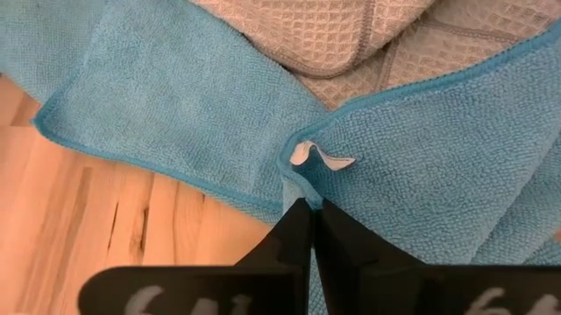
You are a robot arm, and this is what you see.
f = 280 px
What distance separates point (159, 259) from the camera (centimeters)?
16.5
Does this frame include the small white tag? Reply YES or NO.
YES
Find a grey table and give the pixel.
not visible
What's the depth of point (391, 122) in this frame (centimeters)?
13.9
